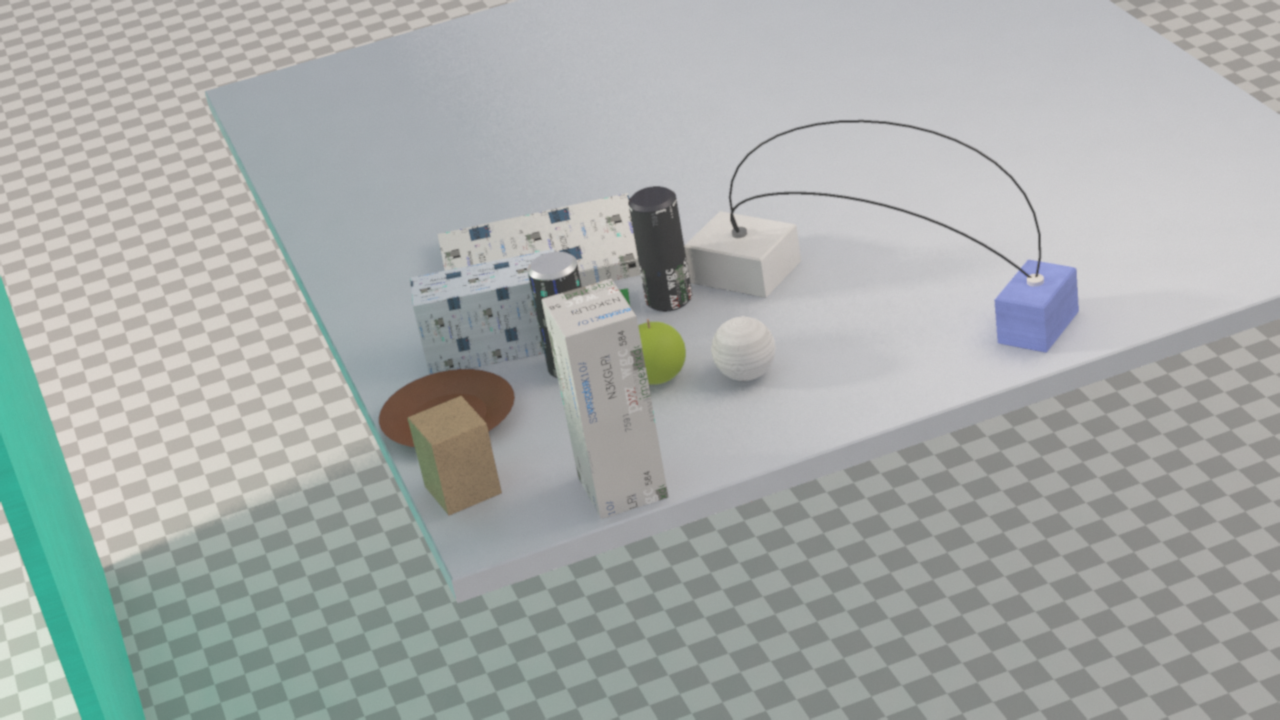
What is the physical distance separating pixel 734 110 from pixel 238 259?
163.9cm

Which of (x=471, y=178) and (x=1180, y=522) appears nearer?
(x=471, y=178)

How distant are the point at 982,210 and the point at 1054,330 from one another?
29.5 centimetres

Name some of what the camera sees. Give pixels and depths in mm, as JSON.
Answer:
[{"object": "plate", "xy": [442, 388], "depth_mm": 2484}]

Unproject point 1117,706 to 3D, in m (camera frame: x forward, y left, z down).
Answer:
(2.971, -0.612, 0.444)

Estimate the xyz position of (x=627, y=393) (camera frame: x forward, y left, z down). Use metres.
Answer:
(2.196, 0.012, 0.032)

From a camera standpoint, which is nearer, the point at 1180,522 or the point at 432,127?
the point at 432,127

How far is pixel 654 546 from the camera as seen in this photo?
3.40m

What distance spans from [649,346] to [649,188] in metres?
0.21

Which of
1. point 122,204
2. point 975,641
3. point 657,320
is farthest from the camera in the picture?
point 122,204

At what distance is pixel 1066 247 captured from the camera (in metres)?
2.55

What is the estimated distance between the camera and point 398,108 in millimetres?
3099

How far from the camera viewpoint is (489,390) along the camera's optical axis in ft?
8.08

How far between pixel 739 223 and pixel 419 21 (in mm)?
2662

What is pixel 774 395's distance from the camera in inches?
94.20

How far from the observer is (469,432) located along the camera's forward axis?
226.8 centimetres

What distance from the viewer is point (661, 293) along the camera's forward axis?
2.54 metres

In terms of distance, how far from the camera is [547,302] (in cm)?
220.1
